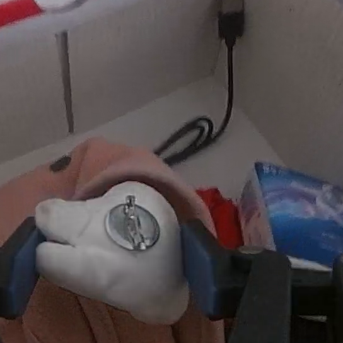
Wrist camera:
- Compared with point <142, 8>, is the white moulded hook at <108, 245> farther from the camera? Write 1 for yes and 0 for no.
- 0
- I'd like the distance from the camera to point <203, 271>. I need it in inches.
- About 4.4 inches.
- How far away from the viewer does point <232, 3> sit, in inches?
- That's 9.1 inches.
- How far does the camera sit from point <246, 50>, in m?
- It's about 0.248 metres away.
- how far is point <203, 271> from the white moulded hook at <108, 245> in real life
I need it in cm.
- I get 3.1 centimetres.
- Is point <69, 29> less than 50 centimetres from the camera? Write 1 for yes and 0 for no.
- 1
